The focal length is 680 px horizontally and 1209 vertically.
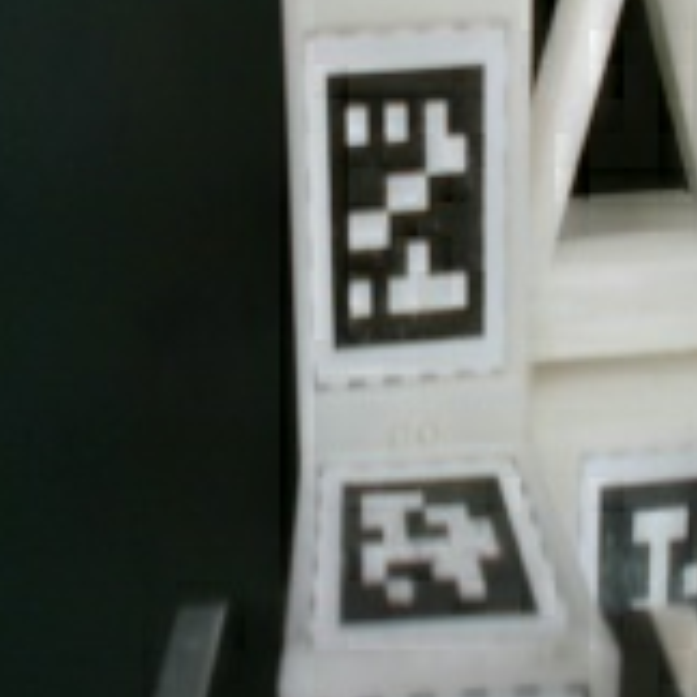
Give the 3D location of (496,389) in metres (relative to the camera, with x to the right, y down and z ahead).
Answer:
(0.025, 0.004, 0.111)

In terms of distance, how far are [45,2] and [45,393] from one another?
0.059m

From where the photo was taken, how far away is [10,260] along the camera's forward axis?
187 millimetres

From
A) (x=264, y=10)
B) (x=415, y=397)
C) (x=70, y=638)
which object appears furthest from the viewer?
(x=70, y=638)

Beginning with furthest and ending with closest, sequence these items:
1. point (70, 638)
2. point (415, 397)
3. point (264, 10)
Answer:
point (70, 638) > point (264, 10) > point (415, 397)

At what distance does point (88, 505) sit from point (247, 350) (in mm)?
52

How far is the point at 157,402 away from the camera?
192 mm

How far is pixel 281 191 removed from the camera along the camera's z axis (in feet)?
0.596

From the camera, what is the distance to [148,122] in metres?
0.181

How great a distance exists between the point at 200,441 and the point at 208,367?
0.012 meters

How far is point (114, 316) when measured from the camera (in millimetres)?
189

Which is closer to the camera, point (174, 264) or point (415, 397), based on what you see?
point (415, 397)

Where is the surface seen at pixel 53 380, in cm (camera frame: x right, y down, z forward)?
(-8.0, 0.5, 19.1)

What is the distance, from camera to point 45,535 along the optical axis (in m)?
0.198

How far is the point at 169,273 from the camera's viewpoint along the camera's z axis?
0.187 meters

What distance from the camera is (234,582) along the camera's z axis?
199 mm

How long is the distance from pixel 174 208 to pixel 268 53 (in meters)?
0.035

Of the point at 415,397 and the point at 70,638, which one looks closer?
the point at 415,397

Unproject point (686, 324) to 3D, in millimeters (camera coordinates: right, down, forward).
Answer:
(62, -2, 122)

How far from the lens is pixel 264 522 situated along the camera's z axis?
196 millimetres

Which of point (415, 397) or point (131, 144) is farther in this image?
point (131, 144)
